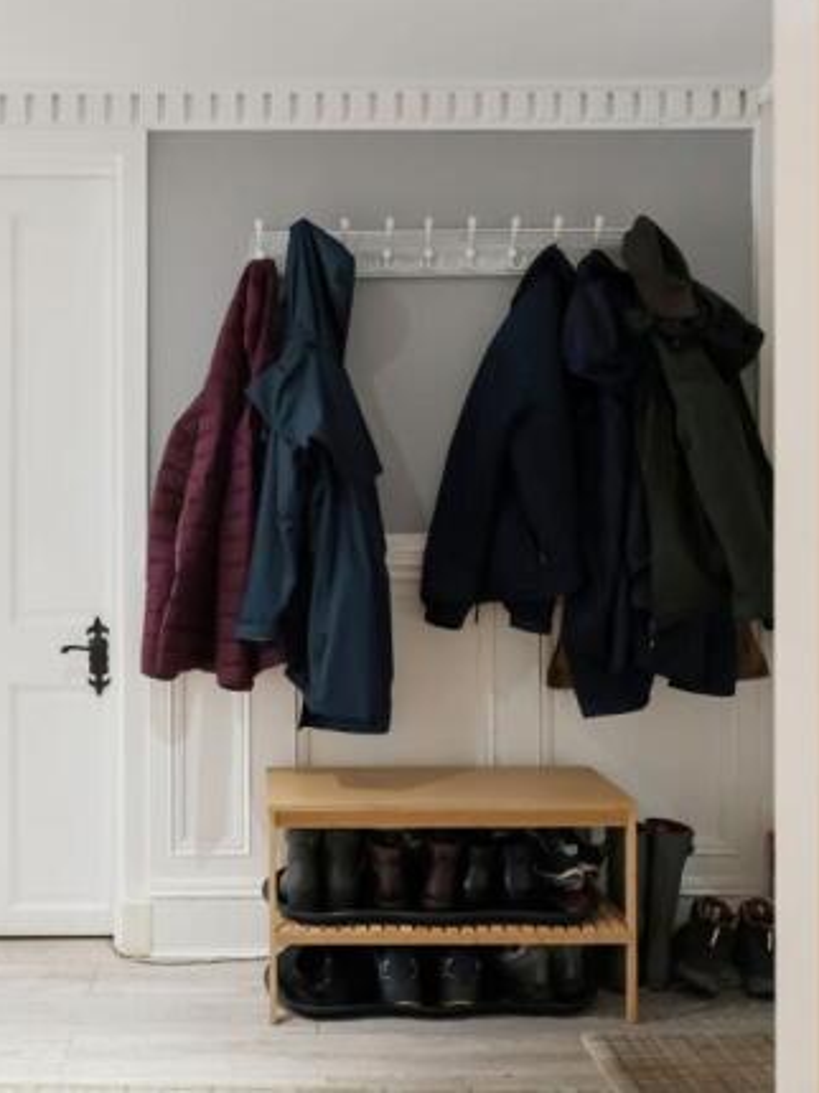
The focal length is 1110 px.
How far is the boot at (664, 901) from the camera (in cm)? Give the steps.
Opposite edges: (666, 818), (666, 987)
Actual span ≈ 41.7 cm
Apparent span = 987 − 818 = 169 px
Distance = focal length × actual span ÷ apparent span = 1110 × 41.7 ÷ 169 = 273.9 cm
